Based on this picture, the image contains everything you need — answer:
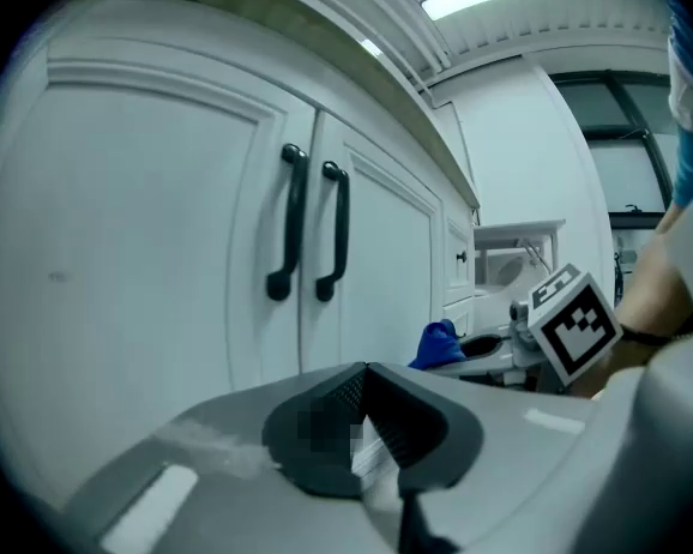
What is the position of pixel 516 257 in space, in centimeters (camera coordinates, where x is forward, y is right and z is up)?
(91.6, 113.2, 12.6)

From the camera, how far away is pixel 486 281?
3.494 feet

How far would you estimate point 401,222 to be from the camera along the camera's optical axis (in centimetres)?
23.5

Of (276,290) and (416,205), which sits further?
(416,205)

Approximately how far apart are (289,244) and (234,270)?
0.039 meters

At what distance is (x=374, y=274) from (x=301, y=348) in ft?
0.350

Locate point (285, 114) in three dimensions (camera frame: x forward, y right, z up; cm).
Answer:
(12.0, -5.5, 13.8)

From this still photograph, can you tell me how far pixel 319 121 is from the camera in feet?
0.469

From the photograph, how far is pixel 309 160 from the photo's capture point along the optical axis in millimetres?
139

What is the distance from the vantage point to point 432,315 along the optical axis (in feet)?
0.969

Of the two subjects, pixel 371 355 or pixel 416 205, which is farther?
pixel 416 205

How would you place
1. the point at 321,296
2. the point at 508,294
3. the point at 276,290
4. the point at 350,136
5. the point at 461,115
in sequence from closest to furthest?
the point at 276,290, the point at 321,296, the point at 350,136, the point at 508,294, the point at 461,115

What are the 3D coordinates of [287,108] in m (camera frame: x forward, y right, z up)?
(0.120, -0.055, 0.146)

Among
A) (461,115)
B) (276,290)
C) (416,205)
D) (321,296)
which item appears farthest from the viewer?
(461,115)

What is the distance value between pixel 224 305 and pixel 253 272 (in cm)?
2.7

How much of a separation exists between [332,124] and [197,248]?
0.556 feet

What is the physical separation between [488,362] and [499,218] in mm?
1506

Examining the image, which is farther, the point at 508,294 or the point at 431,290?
the point at 508,294

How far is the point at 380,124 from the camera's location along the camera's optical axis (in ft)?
0.675

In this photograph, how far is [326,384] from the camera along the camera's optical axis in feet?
0.252

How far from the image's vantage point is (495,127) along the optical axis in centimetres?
100.7

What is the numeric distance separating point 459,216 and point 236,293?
551mm

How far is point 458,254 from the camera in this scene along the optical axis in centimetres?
42.5
